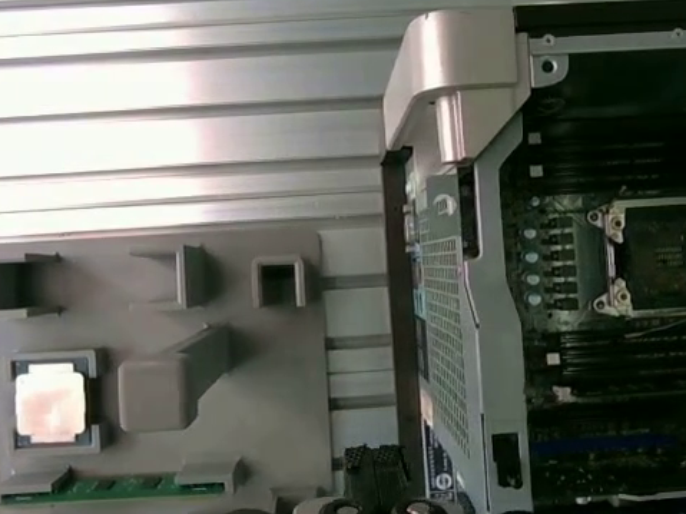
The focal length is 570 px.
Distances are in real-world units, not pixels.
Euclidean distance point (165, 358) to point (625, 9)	0.224 m
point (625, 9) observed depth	0.210 m
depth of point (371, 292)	0.378 m
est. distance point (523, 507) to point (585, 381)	0.165 m
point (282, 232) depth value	0.372 m
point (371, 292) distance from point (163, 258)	0.137 m
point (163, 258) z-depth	0.367 m
